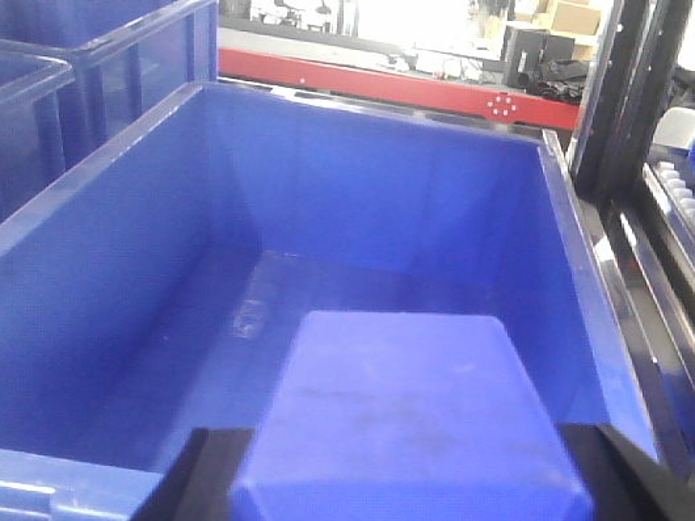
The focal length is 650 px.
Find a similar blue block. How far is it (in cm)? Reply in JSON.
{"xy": [408, 492], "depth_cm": 6.9}
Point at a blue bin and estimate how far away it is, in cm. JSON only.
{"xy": [131, 51], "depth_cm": 75.0}
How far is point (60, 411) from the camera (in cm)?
43.1
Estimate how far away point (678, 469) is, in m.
0.515
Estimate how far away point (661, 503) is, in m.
0.083
